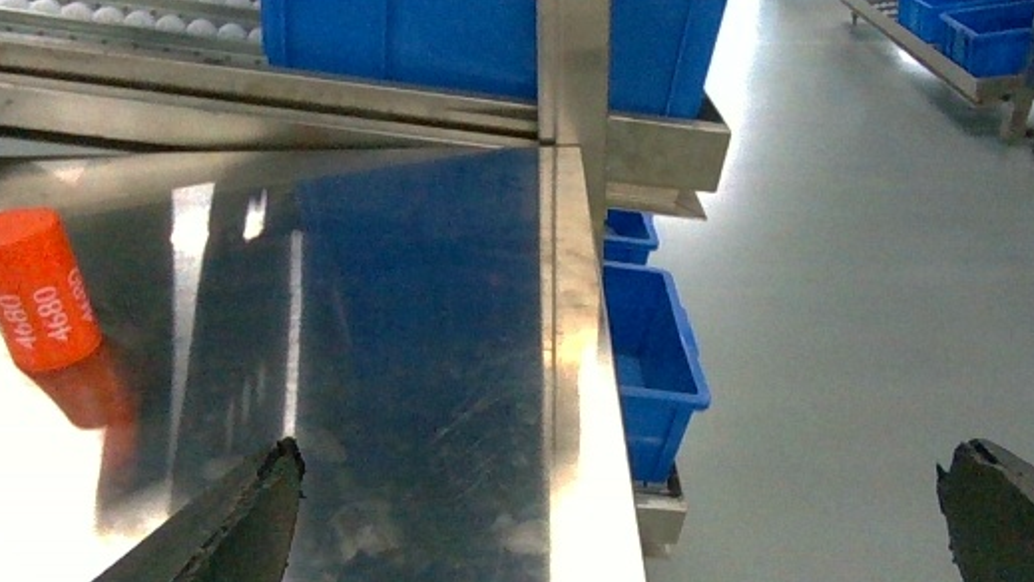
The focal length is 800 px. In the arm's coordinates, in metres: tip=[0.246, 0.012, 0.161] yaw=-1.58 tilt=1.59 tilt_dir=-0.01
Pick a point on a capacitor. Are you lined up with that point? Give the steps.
Capacitor: at (32, 290)
Going straight down, the gripper lands: below the image
Error right in the image ≈ -0.293 m
Error up in the image ≈ 0.292 m
Image right, in the arm's axes = (cos(yaw), sin(yaw)) = (cos(-1.58), sin(-1.58)) = (-0.009, -1.000)
Image up, in the arm's axes = (-sin(yaw), cos(yaw)) = (1.000, -0.009)
Move = error right · image right + error up · image up = -0.293 · (-0.009, -1.000) + 0.292 · (1.000, -0.009) = (0.295, 0.290) m
Target = tip + move = (0.246, 0.012) + (0.295, 0.290) = (0.541, 0.302) m
Distance to move = √(0.295² + 0.290²) = 0.414 m
Lined up (within 0.02 m)? 0.414 ≥ 0.02, so no
